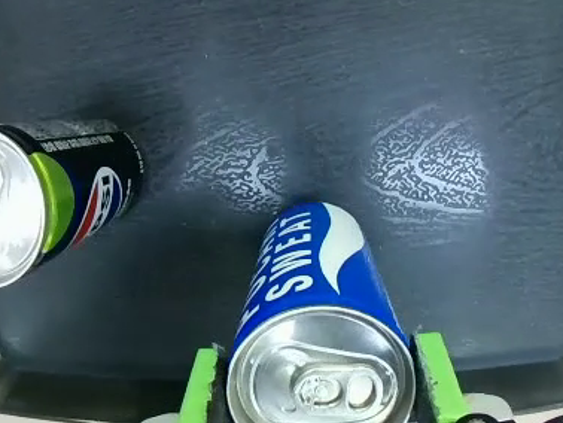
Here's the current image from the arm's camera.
the spot at (483, 14) camera depth - 244 millimeters
the spot at (239, 161) camera depth - 264 millimeters
the spot at (431, 103) camera depth - 254 millimeters
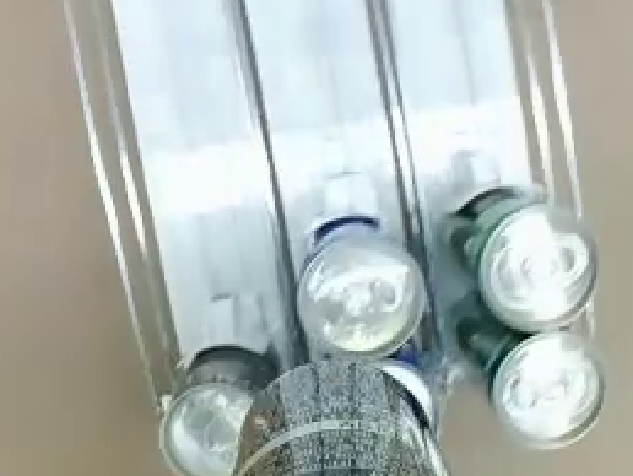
the spot at (212, 261) camera depth - 497 millimeters
the spot at (197, 305) camera depth - 500 millimeters
the spot at (30, 74) camera depth - 490 millimeters
